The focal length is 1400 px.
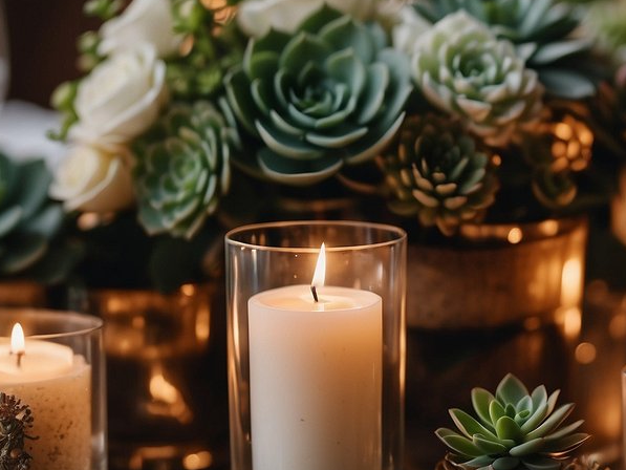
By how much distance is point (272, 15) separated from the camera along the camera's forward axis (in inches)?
41.2

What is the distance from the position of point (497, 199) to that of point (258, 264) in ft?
0.73

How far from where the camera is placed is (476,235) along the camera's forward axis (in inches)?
39.4

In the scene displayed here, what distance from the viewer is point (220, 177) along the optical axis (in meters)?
1.00

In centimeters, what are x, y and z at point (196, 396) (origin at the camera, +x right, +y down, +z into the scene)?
(-9, 12, 107)

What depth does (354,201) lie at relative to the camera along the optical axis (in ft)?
3.43

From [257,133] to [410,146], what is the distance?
0.38ft

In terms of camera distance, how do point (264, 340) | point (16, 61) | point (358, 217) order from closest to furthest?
point (264, 340)
point (358, 217)
point (16, 61)

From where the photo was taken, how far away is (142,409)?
1.06 meters

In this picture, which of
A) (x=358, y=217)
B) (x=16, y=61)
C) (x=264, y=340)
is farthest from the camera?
(x=16, y=61)

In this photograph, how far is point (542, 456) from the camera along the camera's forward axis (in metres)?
0.88

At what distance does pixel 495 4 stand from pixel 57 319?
0.40m

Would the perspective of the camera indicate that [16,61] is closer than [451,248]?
No

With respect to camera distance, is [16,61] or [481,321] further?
[16,61]

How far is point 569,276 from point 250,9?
0.31 m

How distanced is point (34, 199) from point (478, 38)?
38 cm

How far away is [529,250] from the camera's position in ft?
3.32

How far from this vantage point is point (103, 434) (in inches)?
37.2

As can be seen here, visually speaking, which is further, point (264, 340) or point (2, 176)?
point (2, 176)

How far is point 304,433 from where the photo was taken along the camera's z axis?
0.89 metres

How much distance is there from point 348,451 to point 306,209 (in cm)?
22

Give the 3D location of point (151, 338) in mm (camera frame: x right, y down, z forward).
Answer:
(-120, 77, 1051)

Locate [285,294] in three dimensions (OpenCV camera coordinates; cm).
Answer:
(-2, 4, 90)
